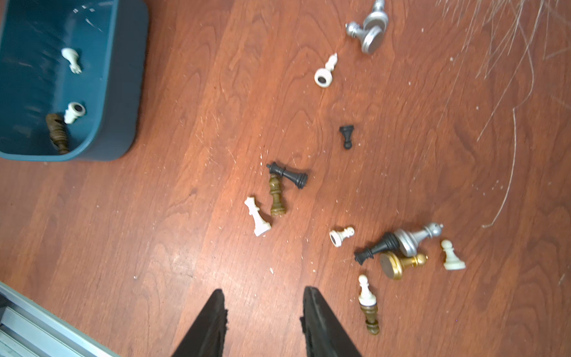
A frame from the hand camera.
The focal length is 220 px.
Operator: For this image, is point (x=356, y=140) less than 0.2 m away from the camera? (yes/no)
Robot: no
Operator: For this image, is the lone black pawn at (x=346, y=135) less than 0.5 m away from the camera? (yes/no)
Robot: yes
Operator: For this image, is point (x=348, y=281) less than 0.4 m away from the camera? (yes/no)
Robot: yes
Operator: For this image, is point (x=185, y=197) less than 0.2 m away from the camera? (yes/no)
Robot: no
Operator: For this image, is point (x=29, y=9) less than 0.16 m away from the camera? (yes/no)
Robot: no
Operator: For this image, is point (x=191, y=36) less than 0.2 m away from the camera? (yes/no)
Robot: no
